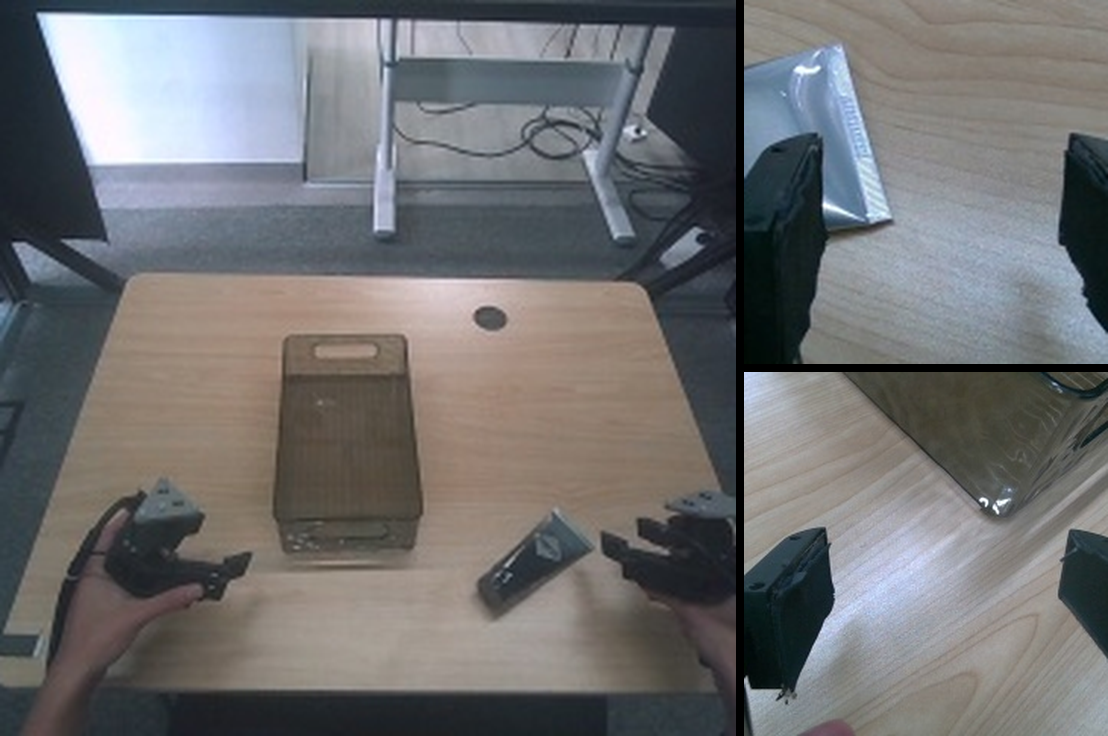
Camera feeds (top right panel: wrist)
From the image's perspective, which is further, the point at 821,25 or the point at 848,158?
the point at 821,25

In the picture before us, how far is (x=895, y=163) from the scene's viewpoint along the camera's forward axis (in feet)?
0.52

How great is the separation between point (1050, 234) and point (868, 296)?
0.05m

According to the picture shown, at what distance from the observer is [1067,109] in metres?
0.16

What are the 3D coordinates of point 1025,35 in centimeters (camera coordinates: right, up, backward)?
(3.3, 4.8, -17.5)

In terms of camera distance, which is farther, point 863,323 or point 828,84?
point 828,84

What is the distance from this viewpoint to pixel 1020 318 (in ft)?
0.46

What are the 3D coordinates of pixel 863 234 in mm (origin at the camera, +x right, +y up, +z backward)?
(-18, -15, -150)

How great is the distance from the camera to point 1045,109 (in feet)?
0.54

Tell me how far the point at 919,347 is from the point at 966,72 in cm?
8.4

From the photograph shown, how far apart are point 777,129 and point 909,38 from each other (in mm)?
57

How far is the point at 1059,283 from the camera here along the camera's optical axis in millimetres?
142

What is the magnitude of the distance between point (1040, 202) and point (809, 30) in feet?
0.32

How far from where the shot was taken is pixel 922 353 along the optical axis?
137 millimetres

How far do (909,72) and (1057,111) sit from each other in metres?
0.05

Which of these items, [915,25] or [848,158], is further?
[915,25]

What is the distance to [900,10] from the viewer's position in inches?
7.16

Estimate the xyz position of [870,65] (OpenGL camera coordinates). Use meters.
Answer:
(-0.018, 0.038, -0.173)

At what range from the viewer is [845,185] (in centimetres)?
15.1

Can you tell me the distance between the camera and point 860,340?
0.14m

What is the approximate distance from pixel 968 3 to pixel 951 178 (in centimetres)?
6.6
